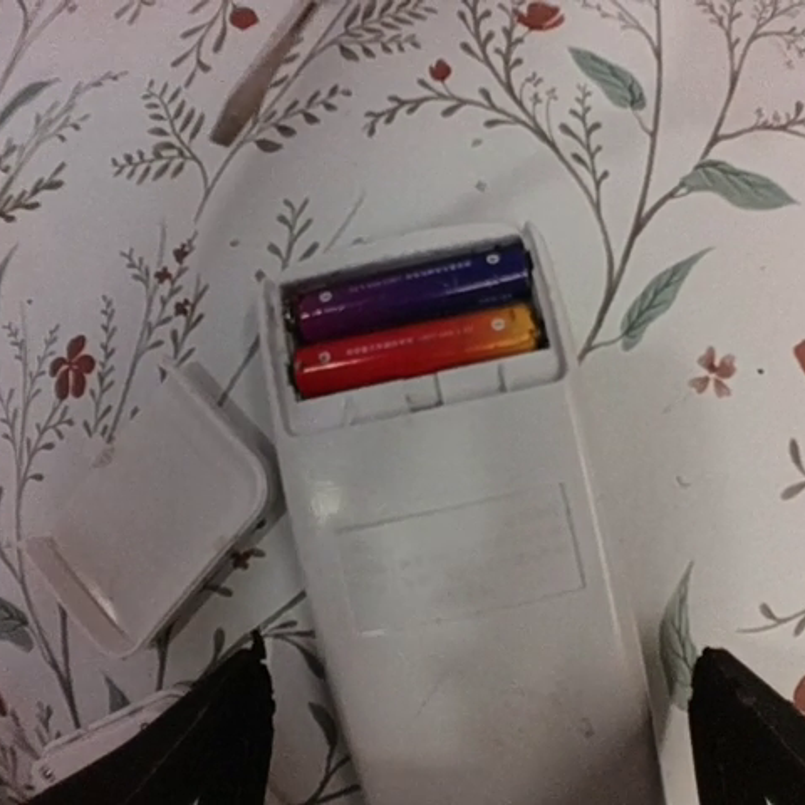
<question>Starting from the current fingertip position, how should the arm move in the gripper frame to reach the orange battery at (420, 347)? Roughly is fine.</question>
<answer>left: 0 in, then up: 2 in, then forward: 1 in</answer>
<question>How far are you from the remote at (453, 572)? Measure from the fingertips. Roughly is fine.</question>
<answer>1 in</answer>
